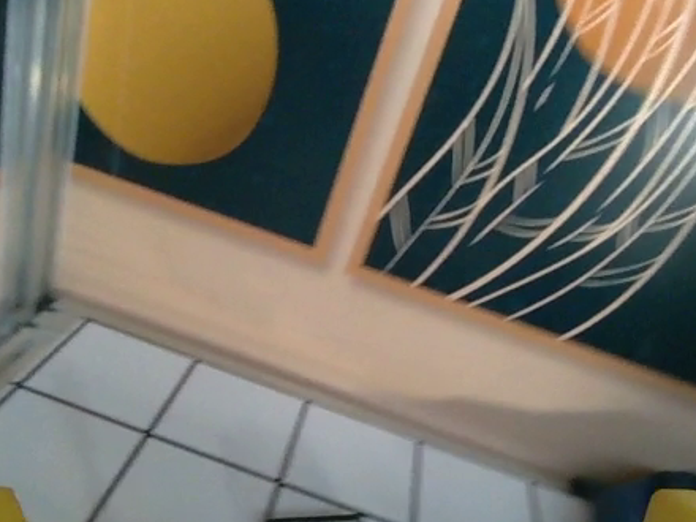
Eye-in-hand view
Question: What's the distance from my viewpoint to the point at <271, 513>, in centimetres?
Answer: 40.4 cm.

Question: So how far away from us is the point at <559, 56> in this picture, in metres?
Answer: 0.441 m.

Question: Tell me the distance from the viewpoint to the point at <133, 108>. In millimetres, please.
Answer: 495 mm.

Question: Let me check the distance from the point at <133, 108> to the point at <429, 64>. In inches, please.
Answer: 9.1 in.

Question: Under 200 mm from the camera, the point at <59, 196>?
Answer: No.

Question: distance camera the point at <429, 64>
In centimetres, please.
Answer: 45.4 cm.

